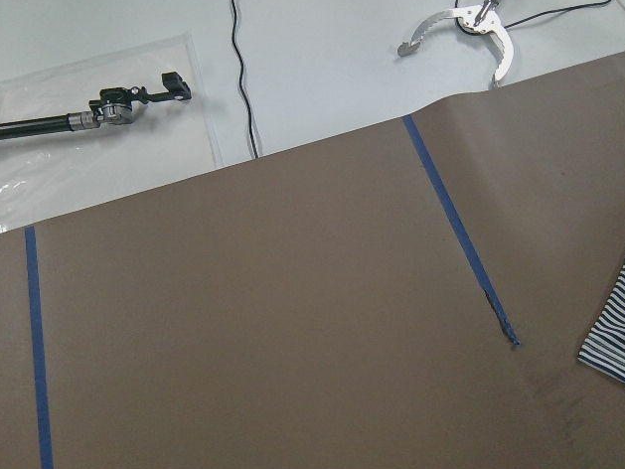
What's the depth of the point at [214, 445] in this frame (cm)? Roughly is fine.
=> 38
Is the gap between the camera and the point at [205, 235] smaller than 20 cm?
=> no
The point at [313, 440] is how far from the point at [35, 11] (cm)? Roughly is fine.
=> 76
How far is the point at [60, 246] from me, looking through this camera (cm)? Roughly is fine.
=> 46
Checking: how far is the point at [313, 440] from my camera right now (cm)? Roughly is fine.
=> 38
Depth check: which is nearer the camera, the point at [242, 173] or the point at [35, 11]?
=> point at [242, 173]
i need the depth for the point at [29, 297]
Report lengths in cm. Roughly is fine.
=> 44
